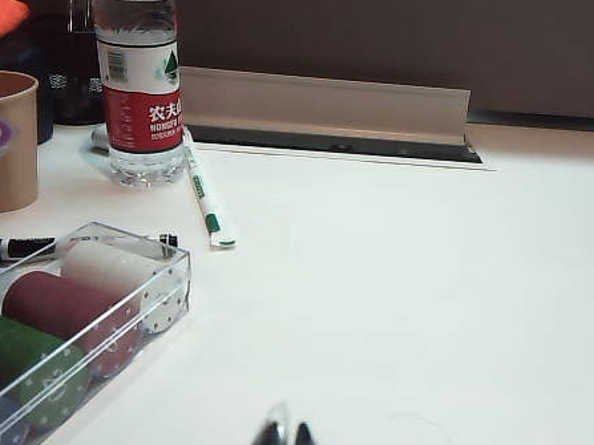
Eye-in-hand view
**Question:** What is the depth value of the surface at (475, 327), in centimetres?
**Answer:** 38.3 centimetres

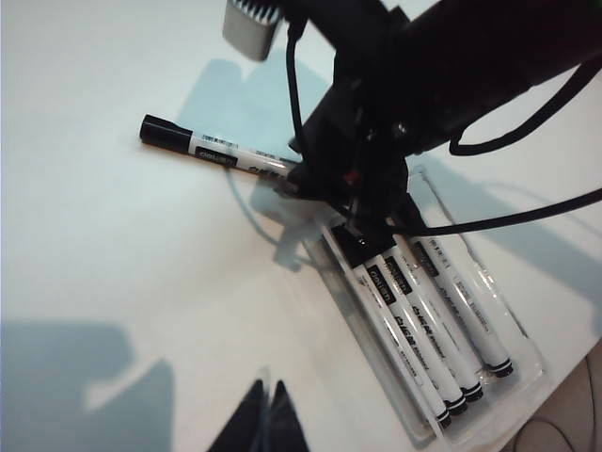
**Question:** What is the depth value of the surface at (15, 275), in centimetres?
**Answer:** 23.2 centimetres

